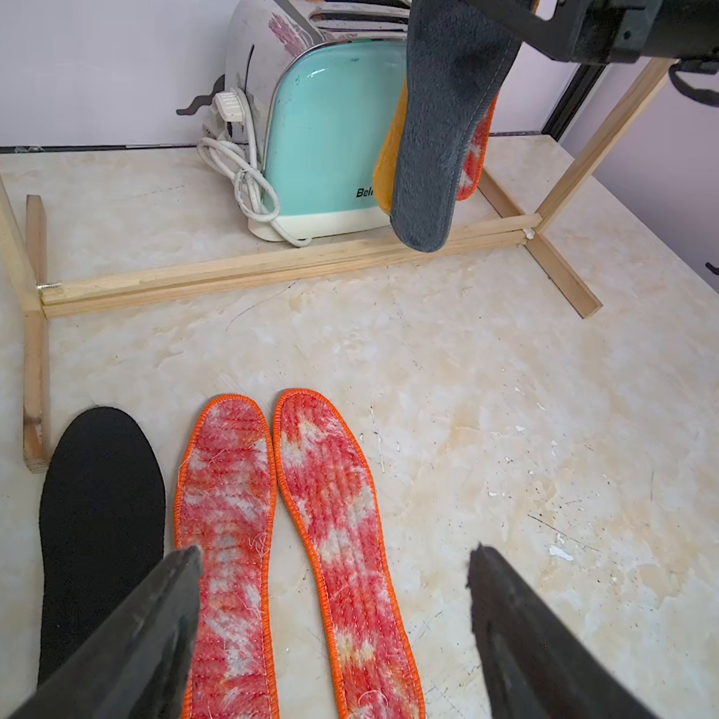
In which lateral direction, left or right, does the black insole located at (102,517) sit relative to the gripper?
To bring the tool in line with the black insole located at (102,517), nudge it left.
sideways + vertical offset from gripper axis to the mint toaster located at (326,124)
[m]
Aligning the claw with the mint toaster located at (326,124) in the gripper's own frame takes 0.001 m to the left and 0.091 m up.
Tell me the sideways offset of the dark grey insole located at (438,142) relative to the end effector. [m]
Relative to the jaws, the side-to-side position of the dark grey insole located at (438,142) is 0.087 m to the right.
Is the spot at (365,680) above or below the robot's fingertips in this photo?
In the photo, the spot at (365,680) is below the robot's fingertips.
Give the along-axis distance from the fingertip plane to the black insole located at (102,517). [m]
Depth-wise, along the approach, the black insole located at (102,517) lies in front of the fingers by 0.135 m.
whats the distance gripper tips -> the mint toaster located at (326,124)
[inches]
The distance separating the mint toaster located at (326,124) from the fingertips is 14.8 in.
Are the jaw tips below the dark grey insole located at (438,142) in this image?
Yes.
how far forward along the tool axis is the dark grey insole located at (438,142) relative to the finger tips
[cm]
In the gripper's forward direction, the gap from the tips to the dark grey insole located at (438,142) measures 28.6 cm.
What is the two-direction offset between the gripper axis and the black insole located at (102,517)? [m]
The sideways and vertical offset from the gripper's axis to the black insole located at (102,517) is 0.155 m to the left and 0.137 m down.
